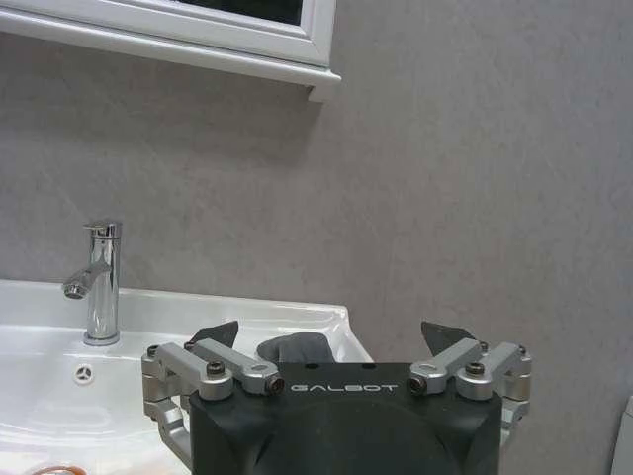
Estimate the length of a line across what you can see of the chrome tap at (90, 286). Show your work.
Actual size ≈ 18.9 cm
Opposite edges: (90, 344), (92, 223)
Apparent size = √((92 - 90)² + (344 - 223)²) = 121 px
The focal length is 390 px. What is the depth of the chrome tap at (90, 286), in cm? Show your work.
Distance = focal length × actual size / apparent size = 390 × 18.9 / 121 = 60.9 cm
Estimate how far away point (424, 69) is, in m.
0.715
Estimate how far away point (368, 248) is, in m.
0.735
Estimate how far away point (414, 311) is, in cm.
76.6
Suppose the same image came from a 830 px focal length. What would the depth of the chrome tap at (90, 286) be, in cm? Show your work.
Distance = focal length × actual size / apparent size = 830 × 18.9 / 121 = 129.6 cm
